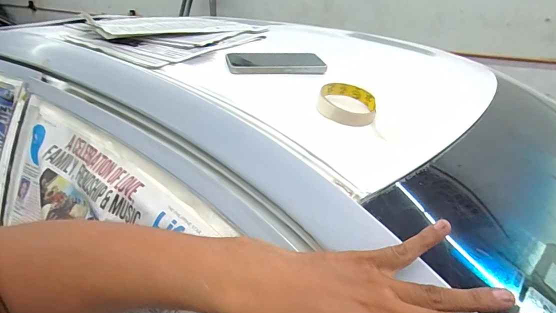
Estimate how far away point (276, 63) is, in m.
0.558
